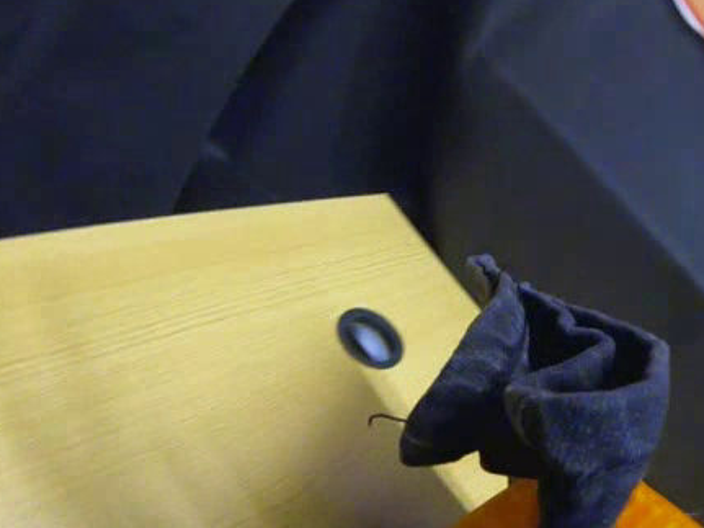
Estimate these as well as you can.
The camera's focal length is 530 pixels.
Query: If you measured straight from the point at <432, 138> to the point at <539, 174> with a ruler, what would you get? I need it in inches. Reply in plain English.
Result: As the crow flies, the point at <432, 138> to the point at <539, 174> is 5.2 in.
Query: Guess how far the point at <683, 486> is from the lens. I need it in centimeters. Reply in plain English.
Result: From the lens, the point at <683, 486> is about 38.3 cm away.
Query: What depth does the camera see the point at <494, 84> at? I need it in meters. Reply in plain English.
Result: The depth of the point at <494, 84> is 0.430 m.
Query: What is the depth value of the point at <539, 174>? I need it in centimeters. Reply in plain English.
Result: From the lens, the point at <539, 174> is about 41.5 cm away.
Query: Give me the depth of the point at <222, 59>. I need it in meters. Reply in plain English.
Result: From where the picture was taken, the point at <222, 59> is about 0.622 m away.
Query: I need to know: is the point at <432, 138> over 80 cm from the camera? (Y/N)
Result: N.
